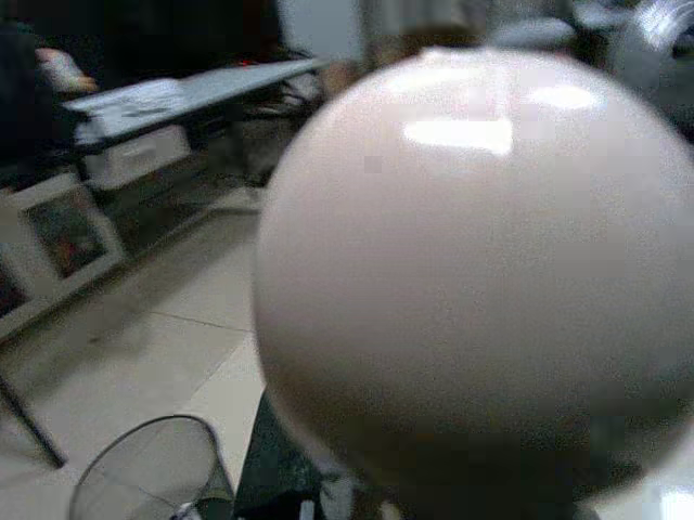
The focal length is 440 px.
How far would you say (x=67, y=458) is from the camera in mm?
992

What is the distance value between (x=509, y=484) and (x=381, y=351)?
0.04 meters

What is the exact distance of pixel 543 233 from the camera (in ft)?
0.19

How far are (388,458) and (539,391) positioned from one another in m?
0.03

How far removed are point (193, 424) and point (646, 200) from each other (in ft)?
2.56

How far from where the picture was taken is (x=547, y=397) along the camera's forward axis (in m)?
0.07

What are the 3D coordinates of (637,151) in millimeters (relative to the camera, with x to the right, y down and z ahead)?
(49, -19, 75)

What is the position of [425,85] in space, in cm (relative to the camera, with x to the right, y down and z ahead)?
(1.2, -2.9, 7.1)

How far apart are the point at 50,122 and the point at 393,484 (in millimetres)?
1118

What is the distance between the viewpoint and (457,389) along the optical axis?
2.55 inches

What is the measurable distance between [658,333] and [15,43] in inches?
44.66

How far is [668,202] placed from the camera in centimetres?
7.1

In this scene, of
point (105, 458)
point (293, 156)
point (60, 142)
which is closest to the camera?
point (293, 156)

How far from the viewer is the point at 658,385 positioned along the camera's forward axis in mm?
72

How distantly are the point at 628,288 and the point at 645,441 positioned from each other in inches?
1.16

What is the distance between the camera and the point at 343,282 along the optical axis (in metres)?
0.07

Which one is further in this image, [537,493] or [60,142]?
[60,142]

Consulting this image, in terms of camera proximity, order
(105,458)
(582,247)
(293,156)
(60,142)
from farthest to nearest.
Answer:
(60,142) > (105,458) > (293,156) > (582,247)

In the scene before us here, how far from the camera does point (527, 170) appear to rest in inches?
2.49

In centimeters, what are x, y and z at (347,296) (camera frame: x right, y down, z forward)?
(0.0, 0.5, 6.4)

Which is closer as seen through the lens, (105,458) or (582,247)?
(582,247)

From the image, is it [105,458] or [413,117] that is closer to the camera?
[413,117]

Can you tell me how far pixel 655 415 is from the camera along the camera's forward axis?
75mm
